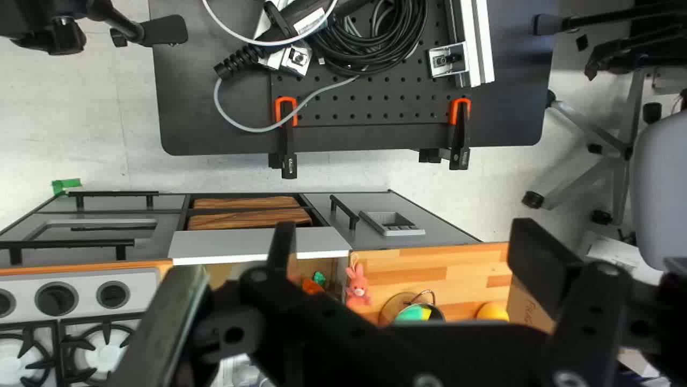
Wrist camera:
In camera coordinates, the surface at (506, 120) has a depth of 694 millimeters.
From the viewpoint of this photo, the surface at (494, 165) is 1602 millimeters away.
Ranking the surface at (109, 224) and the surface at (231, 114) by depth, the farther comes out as the surface at (109, 224).
